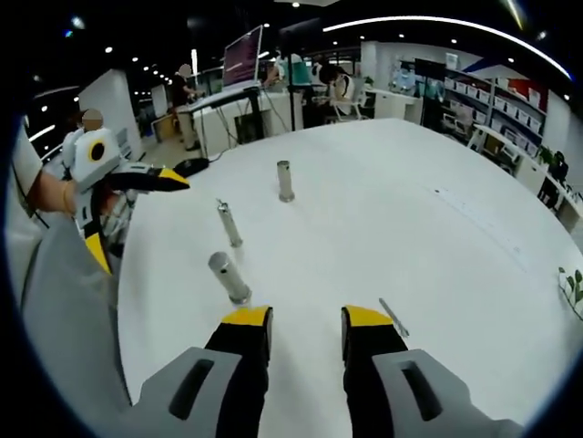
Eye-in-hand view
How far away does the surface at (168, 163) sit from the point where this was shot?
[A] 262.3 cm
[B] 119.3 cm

[A] 262.3 cm

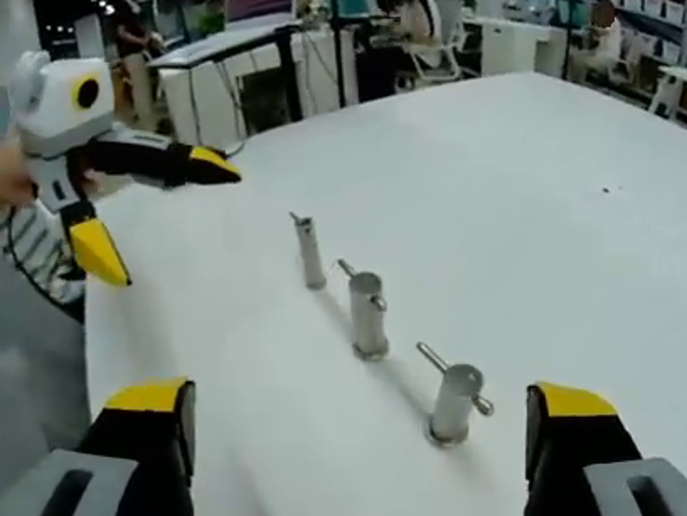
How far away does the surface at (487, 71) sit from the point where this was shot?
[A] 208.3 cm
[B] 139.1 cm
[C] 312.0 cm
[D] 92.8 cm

[C] 312.0 cm

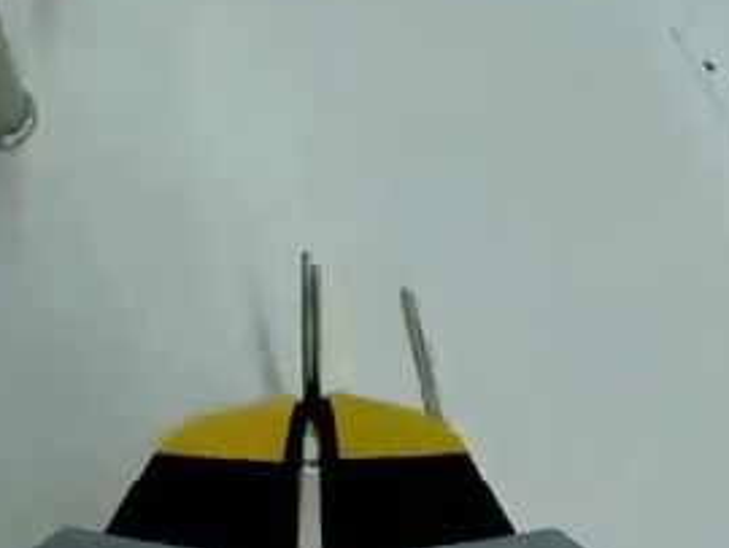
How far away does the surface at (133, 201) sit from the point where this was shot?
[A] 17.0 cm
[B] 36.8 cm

[A] 17.0 cm

